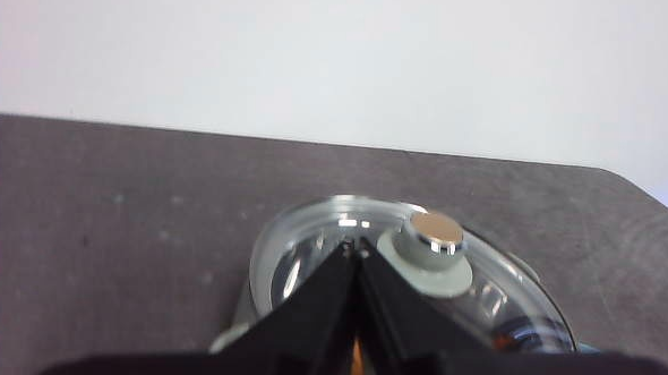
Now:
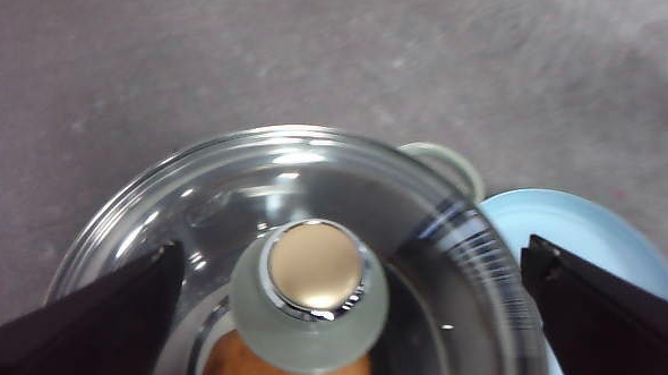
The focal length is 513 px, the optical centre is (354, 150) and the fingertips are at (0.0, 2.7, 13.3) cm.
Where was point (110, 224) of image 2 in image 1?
[287, 227]
